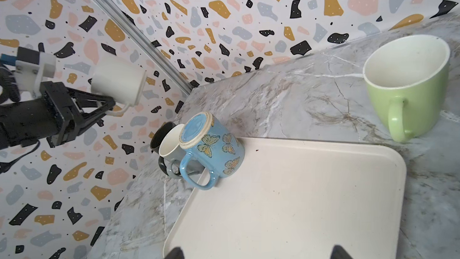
If the camera pans left, does the handle at (401,135) leave the frame earlier or later than whatever is at the centre right now? earlier
Which word wrongly describes where the blue butterfly mug at (208,142) is relative to the handle at (401,135), right or left? right
